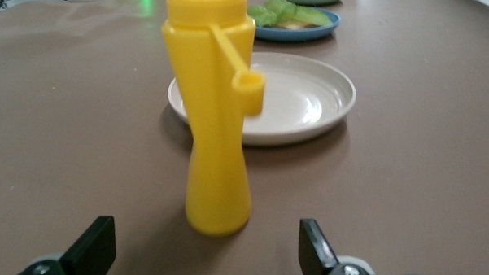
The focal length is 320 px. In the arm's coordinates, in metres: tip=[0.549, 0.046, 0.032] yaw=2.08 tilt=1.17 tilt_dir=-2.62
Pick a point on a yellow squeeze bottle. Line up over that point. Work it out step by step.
Yellow squeeze bottle: pixel (207, 29)
Where the gripper would land: (215, 268)
Offset right in the image ≈ 0.006 m, ignoring height (the point only appears left of the landing spot because of the viewpoint)
Offset up in the image ≈ 0.021 m
Image right, in the arm's axes = (cos(yaw), sin(yaw)) = (cos(2.08), sin(2.08)) = (-0.487, 0.873)
Image up, in the arm's axes = (-sin(yaw), cos(yaw)) = (-0.873, -0.487)
Move = offset right × image right + offset up × image up = 0.006 × (-0.487, 0.873) + 0.021 × (-0.873, -0.487) = (-0.021, -0.005) m
New position = tip + move = (0.549, 0.046) + (-0.021, -0.005) = (0.528, 0.041) m
Distance to move = √((-0.021)² + (-0.005)²) = 0.022 m
Lined up before the move (within 0.02 m)? 0.022 ≥ 0.02, so no
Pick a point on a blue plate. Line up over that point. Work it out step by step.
Blue plate: pixel (264, 33)
Where the gripper would land: (215, 268)
Offset right in the image ≈ 0.074 m
Offset up in the image ≈ 0.425 m
Image right, in the arm's axes = (cos(yaw), sin(yaw)) = (cos(2.08), sin(2.08)) = (-0.487, 0.873)
Image up, in the arm's axes = (-sin(yaw), cos(yaw)) = (-0.873, -0.487)
Move = offset right × image right + offset up × image up = 0.074 × (-0.487, 0.873) + 0.425 × (-0.873, -0.487) = (-0.407, -0.142) m
New position = tip + move = (0.549, 0.046) + (-0.407, -0.142) = (0.142, -0.096) m
Distance to move = √((-0.407)² + (-0.142)²) = 0.431 m
Lined up before the move (within 0.02 m)? 0.431 ≥ 0.02, so no
